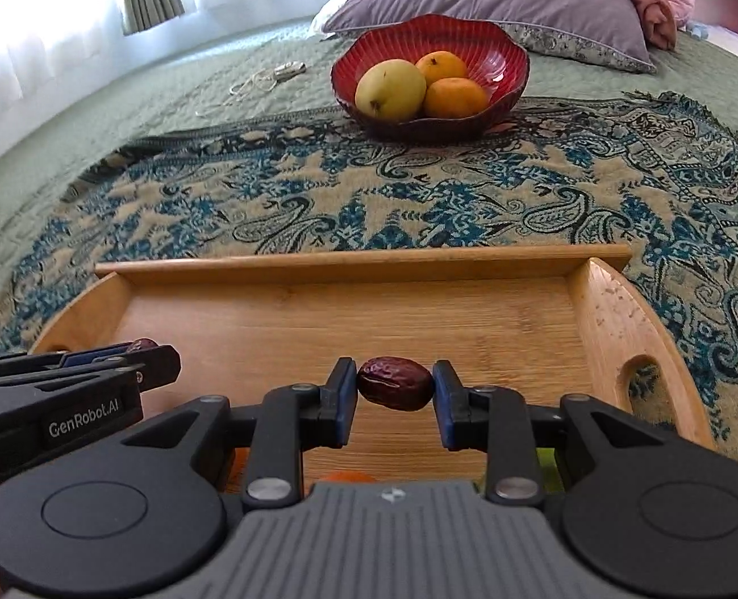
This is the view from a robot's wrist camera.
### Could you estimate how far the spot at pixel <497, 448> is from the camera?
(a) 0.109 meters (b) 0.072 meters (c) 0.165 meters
(b)

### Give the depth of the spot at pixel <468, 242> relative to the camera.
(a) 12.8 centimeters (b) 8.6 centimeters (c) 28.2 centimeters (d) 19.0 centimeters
(c)

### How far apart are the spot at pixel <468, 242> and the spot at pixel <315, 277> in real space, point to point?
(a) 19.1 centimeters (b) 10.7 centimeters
(b)

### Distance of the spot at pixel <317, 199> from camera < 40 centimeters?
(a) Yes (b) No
(a)

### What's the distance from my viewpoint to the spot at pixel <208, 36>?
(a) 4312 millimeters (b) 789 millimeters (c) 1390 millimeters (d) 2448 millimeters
(c)

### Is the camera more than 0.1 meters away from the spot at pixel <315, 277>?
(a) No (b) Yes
(b)

